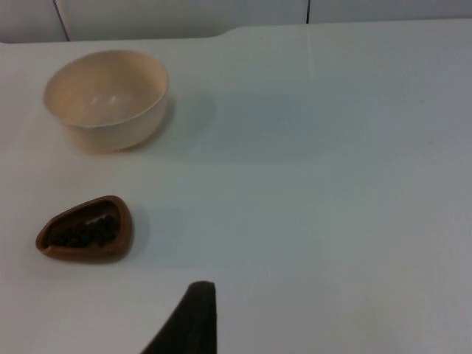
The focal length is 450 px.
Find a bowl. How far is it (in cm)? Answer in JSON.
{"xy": [107, 96], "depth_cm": 60.0}
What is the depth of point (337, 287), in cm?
42.5
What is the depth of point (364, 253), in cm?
44.8
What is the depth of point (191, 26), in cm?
73.9
